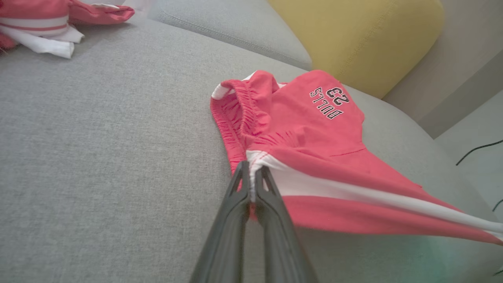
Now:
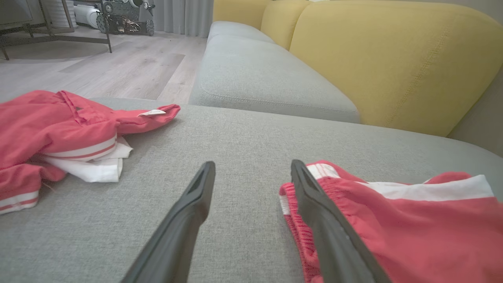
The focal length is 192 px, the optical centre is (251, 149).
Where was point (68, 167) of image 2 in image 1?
[19, 37]
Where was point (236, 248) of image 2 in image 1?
[176, 117]
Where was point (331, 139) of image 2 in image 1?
[276, 70]
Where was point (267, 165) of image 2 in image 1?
[214, 74]
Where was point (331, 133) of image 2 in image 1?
[278, 67]
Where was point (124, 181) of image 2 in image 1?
[76, 59]
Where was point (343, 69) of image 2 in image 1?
[308, 23]
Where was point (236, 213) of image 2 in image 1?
[180, 98]
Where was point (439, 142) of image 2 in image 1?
[366, 95]
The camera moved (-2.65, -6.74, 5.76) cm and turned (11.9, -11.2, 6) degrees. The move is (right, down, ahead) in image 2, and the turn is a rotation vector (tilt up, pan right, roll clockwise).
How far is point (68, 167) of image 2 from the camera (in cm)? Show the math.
Same point in image 1: (19, 37)
Lens distortion: too large to triangulate
Depth ≈ 18.2 cm
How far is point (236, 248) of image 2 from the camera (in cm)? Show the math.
Same point in image 1: (176, 117)
Lens distortion: small
With the camera's turn undone = (176, 117) rotated by (-11.9, 11.2, -6) degrees = (216, 163)
Shift in y = 163 - 248 = -85 px
Pixels from centre = 163 - 149 = 14 px
Depth = (focal length · move down - pixels from centre · move ahead) / shift = (192 · (-6.74) - 14 · 5.76) / (-85) = (-1294.08 - 80.64) / (-85) = -1374.72 / (-85) = 16.2 cm
